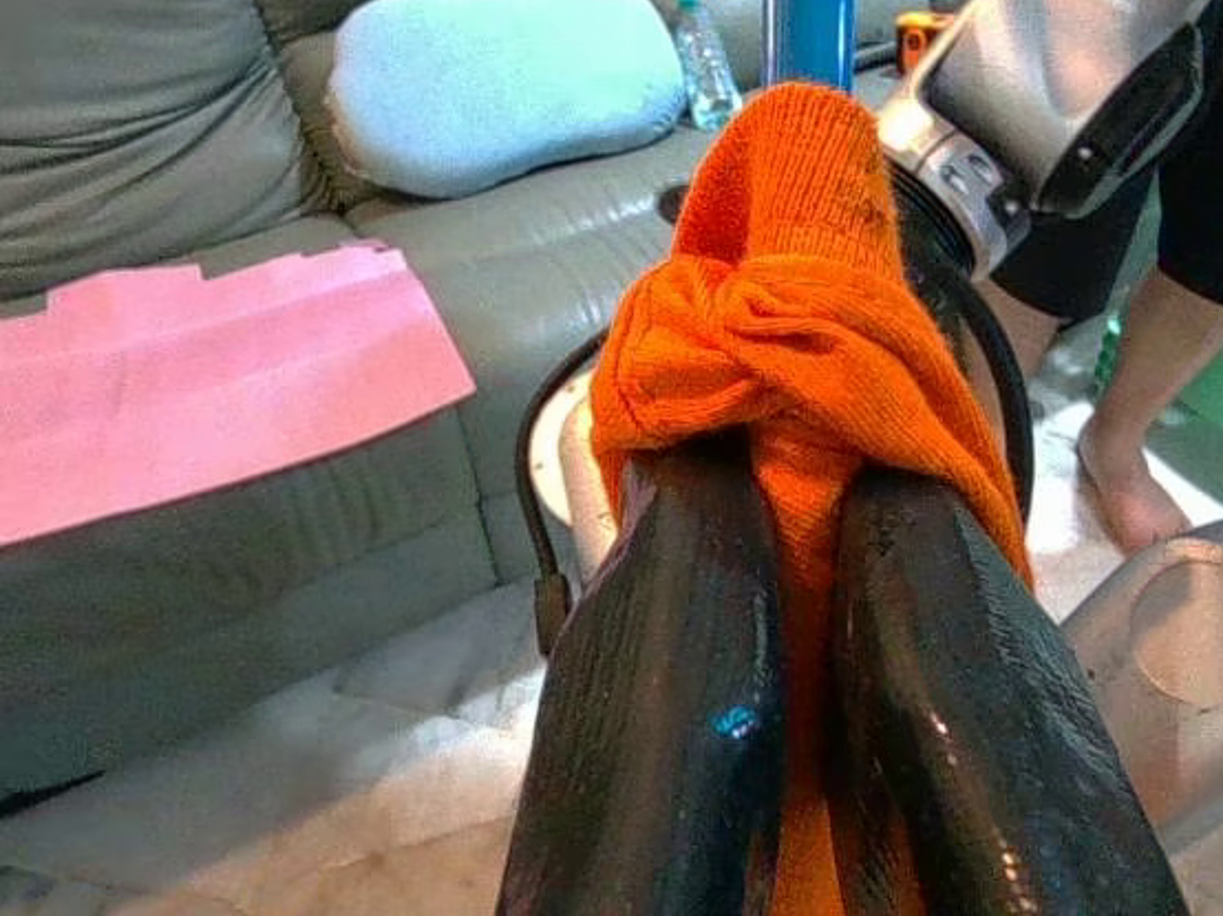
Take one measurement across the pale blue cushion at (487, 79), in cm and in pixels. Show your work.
Real span ≈ 44.9 cm
Edge pixels: (333, 118), (670, 34)
Span in the image = √((670 − 333)² + (118 − 34)²) = 347 px
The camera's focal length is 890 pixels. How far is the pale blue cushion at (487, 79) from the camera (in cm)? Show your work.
Depth = focal length × real span / span in the image = 890 × 44.9 / 347 = 115.2 cm
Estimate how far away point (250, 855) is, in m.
0.88
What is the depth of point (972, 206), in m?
0.26
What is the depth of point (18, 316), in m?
0.91
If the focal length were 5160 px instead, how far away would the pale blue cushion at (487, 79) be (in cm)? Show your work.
Depth = focal length × real span / span in the image = 5160 × 44.9 / 347 = 667.7 cm
